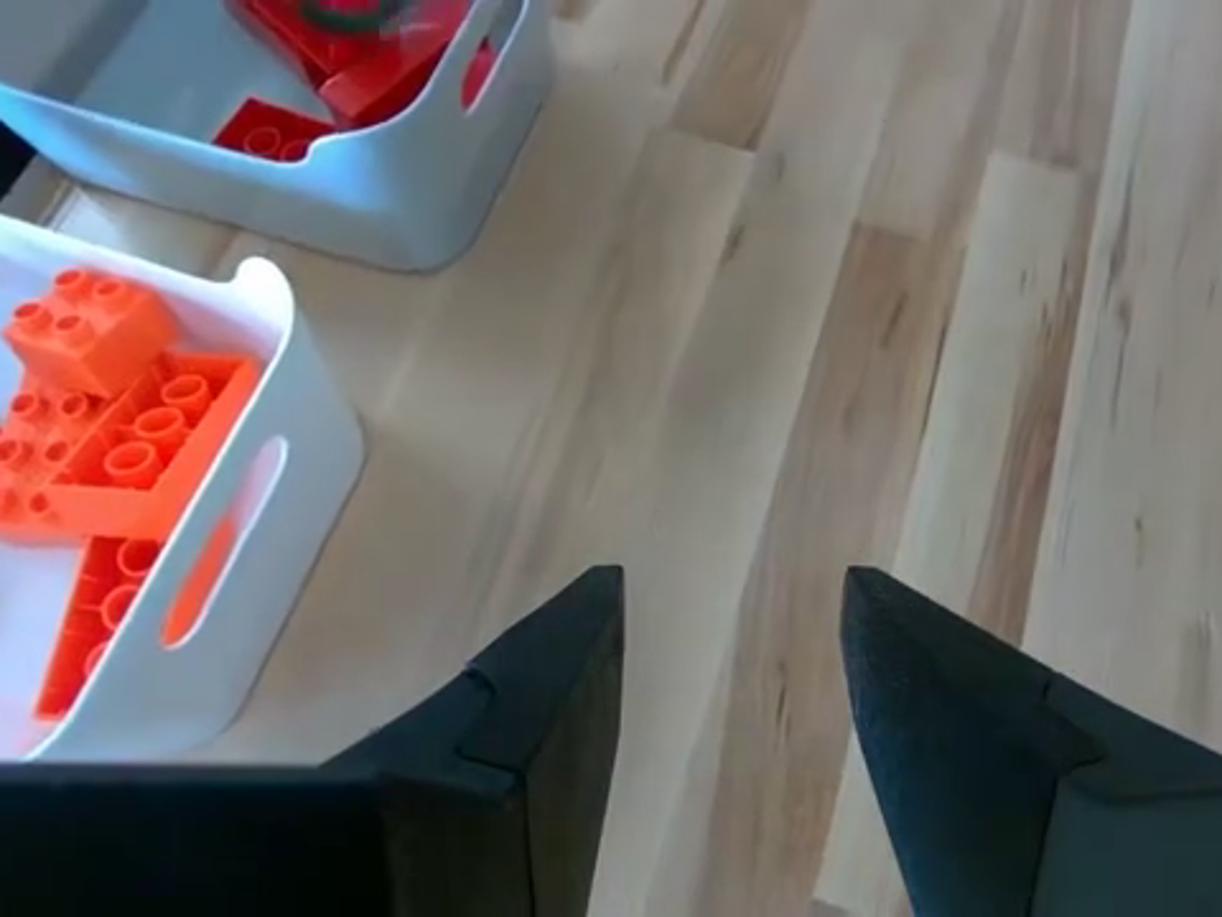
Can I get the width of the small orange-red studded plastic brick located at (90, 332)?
4.1 cm
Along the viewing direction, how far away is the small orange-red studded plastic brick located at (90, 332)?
23.9 cm
